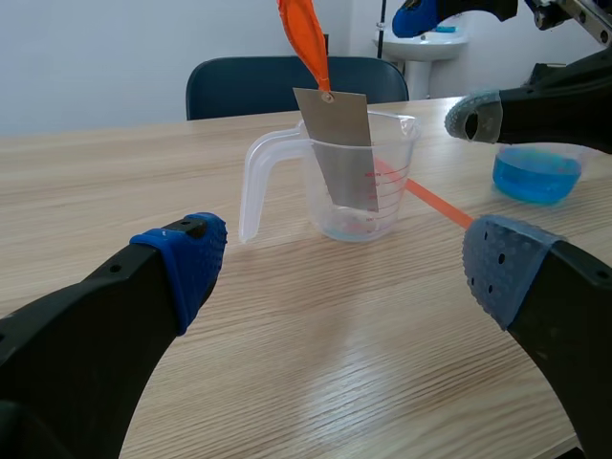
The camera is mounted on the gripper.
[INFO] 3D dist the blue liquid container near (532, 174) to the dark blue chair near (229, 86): 53.2 cm.
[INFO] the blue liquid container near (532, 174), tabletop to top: 5.3 cm.
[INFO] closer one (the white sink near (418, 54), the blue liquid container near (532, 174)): The blue liquid container.
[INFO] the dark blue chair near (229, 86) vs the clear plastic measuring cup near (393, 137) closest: The clear plastic measuring cup.
